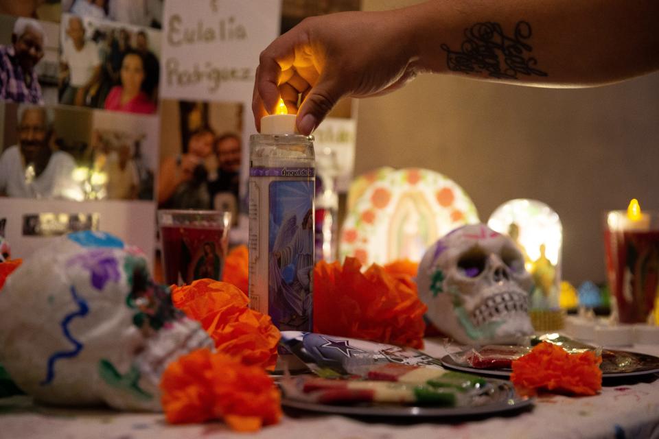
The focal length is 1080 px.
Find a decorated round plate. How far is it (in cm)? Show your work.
Pixel: (477, 409)
Opposite edges: (283, 405), (533, 400)
Span in the image = √((533 − 283)² + (405 − 400)²) = 250 px
Real span ≈ 19.2 cm
Depth = focal length × real span / span in the image = 1080 × 19.2 / 250 = 82.9 cm
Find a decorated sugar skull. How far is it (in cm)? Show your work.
Pixel: (476, 287)
Opposite edges: (445, 235), (510, 342)
Span in the image = √((510 − 445)² + (342 − 235)²) = 125 px
Real span ≈ 13.7 cm
Depth = focal length × real span / span in the image = 1080 × 13.7 / 125 = 118.4 cm
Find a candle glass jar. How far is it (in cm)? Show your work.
Pixel: (282, 229)
Opposite edges: (279, 134), (283, 329)
Span in the image = √((283 − 279)² + (329 − 134)²) = 195 px
Real span ≈ 17.5 cm
Depth = focal length × real span / span in the image = 1080 × 17.5 / 195 = 96.9 cm
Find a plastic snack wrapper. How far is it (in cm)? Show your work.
Pixel: (374, 374)
Opposite edges: (281, 341), (485, 391)
Span in the image = √((485 − 281)² + (391 − 341)²) = 210 px
Real span ≈ 17.2 cm
Depth = focal length × real span / span in the image = 1080 × 17.2 / 210 = 88.5 cm
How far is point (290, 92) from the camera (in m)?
1.13
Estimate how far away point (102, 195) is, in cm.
141.2
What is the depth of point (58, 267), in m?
0.82
